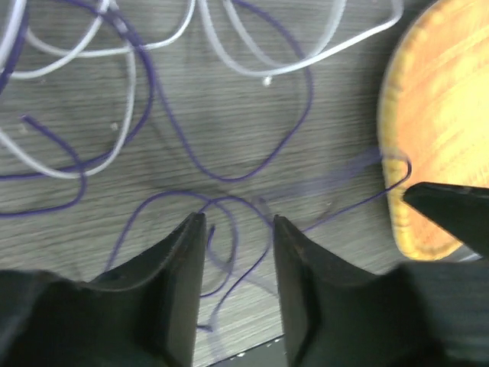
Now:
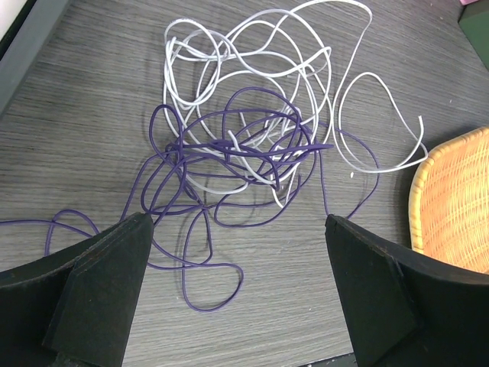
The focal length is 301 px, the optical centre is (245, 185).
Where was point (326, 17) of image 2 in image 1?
out of view
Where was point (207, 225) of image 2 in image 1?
out of view
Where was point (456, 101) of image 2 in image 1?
out of view
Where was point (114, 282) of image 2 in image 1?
on the gripper
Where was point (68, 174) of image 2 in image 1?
out of view
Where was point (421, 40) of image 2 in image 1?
out of view
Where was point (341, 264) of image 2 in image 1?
on the gripper
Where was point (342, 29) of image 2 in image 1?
out of view
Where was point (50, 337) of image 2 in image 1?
on the gripper
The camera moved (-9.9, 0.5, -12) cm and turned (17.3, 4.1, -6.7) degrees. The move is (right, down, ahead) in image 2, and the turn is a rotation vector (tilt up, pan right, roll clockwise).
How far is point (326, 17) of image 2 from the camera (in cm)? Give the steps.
In image 1: out of view, so can't triangulate
Depth ≈ 25.3 cm
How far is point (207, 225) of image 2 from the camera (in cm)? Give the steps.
In image 1: out of view, so can't triangulate
Depth ≈ 22.6 cm
